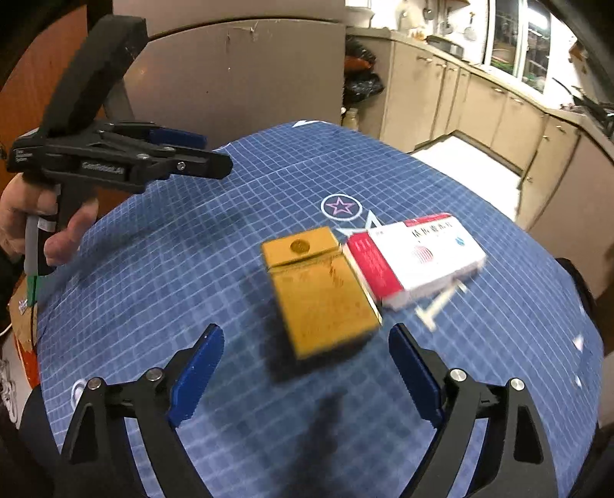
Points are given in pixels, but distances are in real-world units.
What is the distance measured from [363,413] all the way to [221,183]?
0.299m

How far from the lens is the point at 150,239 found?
0.758 feet

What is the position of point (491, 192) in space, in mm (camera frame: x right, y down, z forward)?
(1251, -467, 1189)

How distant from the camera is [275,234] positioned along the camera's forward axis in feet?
0.748

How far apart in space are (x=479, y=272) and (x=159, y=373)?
0.264m

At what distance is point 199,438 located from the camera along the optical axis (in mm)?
118

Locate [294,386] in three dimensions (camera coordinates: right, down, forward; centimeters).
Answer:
(-0.8, 8.5, 14.5)

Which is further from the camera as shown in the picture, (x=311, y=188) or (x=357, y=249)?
(x=311, y=188)

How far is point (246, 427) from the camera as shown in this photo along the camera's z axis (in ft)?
0.412

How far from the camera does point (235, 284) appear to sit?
0.195 meters

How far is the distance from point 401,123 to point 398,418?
1348mm

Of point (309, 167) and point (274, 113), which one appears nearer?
point (309, 167)

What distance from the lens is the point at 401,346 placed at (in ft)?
0.317

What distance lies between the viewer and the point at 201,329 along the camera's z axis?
0.555 ft

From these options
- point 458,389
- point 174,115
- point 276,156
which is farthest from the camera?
point 174,115

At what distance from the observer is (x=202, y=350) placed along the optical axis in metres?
0.089

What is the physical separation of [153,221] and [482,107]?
2491 millimetres

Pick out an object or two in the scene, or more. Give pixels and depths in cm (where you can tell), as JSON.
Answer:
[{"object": "blue checked tablecloth", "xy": [230, 237], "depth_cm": 22.8}, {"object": "orange box", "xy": [318, 291]}]
